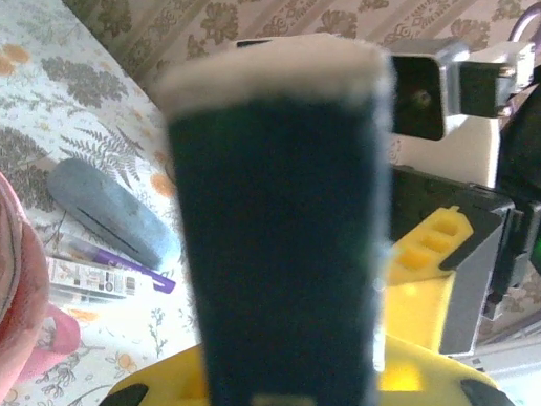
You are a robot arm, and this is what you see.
What's the depth to the grey-blue pencil case near [110, 212]?
Answer: 43.0 cm.
how far past point [104, 211] is point [367, 26], depth-wise
Answer: 16.9 cm.
quick q: the purple pen near [149, 274] under 60 cm from the cam?
Answer: Yes.
Give me the depth of point [497, 279].
Answer: 18.3 cm.
Which is at less depth: point [491, 200] or point [337, 25]?
Answer: Point [491, 200].
How far does point [123, 13] lie from the point of view of this shot?
Answer: 70.8 cm.
Say how far the purple pen near [149, 274] is from the grey-blue pencil case near [110, 212].
Answer: 7.7 cm.
Distance between point [337, 25] and point [123, 13] please
Answer: 37.5 cm.
